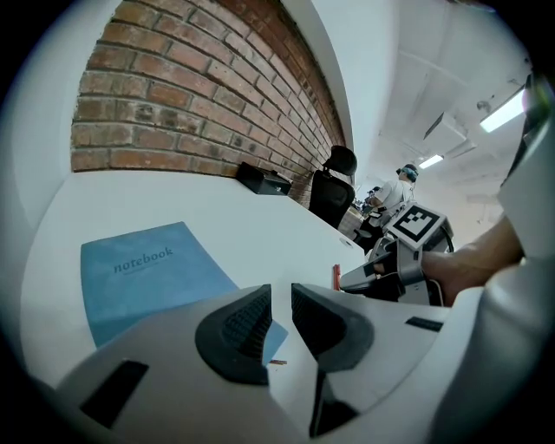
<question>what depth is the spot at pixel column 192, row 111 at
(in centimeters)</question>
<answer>26.4 centimeters.</answer>
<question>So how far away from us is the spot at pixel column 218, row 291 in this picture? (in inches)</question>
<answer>4.9 inches.</answer>
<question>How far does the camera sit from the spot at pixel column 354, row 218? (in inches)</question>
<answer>62.8 inches.</answer>
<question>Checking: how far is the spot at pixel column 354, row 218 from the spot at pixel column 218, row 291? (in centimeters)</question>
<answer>180.5 centimeters.</answer>
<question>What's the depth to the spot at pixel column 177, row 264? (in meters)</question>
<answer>0.123 meters.</answer>
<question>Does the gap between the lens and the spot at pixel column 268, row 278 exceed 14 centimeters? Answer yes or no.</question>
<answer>Yes.</answer>
